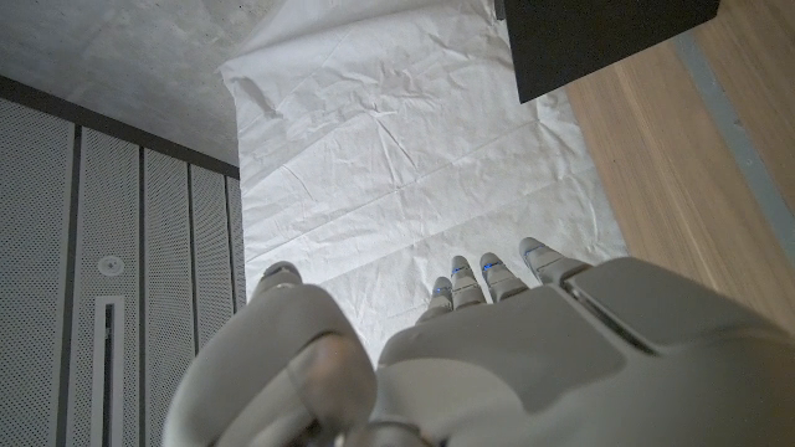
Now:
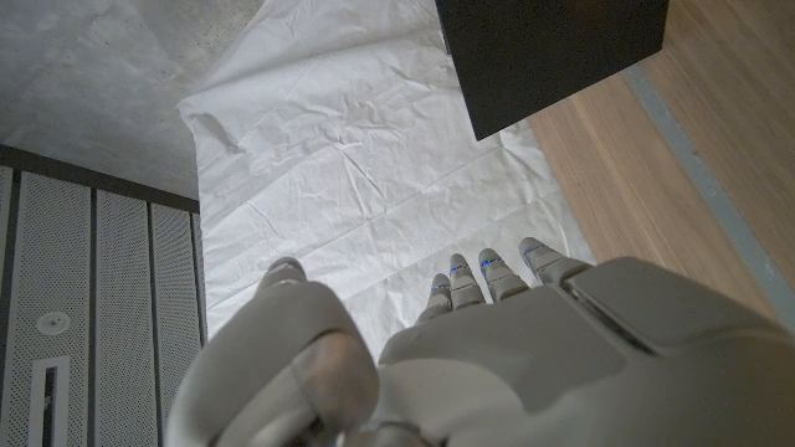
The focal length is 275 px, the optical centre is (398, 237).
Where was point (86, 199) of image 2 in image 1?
[135, 156]
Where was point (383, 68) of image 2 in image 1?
[421, 36]
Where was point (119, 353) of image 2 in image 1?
[164, 298]
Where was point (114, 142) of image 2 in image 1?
[160, 103]
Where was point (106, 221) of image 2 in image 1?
[152, 178]
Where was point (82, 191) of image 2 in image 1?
[132, 148]
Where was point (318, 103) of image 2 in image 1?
[355, 71]
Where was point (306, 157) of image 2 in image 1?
[341, 123]
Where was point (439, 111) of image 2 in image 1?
[476, 82]
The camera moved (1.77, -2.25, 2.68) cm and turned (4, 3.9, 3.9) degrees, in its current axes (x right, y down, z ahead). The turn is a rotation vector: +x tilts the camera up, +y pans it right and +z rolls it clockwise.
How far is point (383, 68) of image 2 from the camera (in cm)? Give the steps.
Match in image 1: (421, 36)
Lens distortion: small, but non-square pixels can throw off triangulation
Depth ≈ 60.8 cm
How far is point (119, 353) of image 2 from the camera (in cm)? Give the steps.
Match in image 1: (164, 298)
Lens distortion: small, but non-square pixels can throw off triangulation
Depth ≈ 108.6 cm
